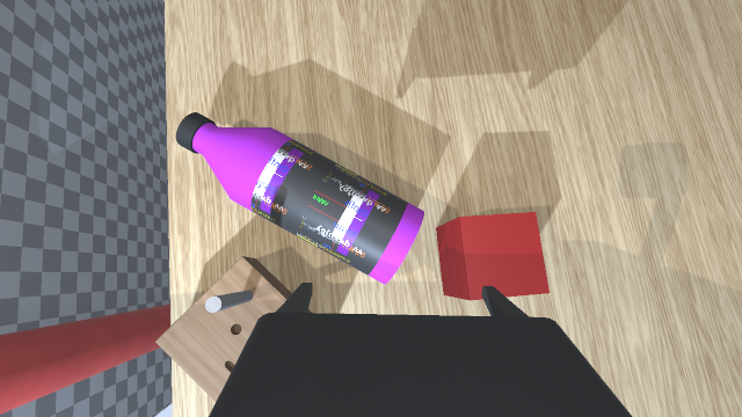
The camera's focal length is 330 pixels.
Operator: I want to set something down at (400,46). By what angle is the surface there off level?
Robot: 0 degrees
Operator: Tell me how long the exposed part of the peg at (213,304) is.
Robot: 0.067m
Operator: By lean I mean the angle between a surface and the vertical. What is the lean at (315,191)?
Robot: 88 degrees
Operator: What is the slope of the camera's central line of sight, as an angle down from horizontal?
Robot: 77 degrees
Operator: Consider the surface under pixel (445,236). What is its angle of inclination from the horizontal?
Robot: 90 degrees
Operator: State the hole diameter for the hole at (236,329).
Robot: 0.007m
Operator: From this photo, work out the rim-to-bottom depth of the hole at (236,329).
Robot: 0.009m
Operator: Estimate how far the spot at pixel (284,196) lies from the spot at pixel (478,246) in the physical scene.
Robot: 0.145m
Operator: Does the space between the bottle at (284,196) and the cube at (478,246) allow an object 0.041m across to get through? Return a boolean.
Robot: false
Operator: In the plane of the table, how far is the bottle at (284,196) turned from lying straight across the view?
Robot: 28 degrees
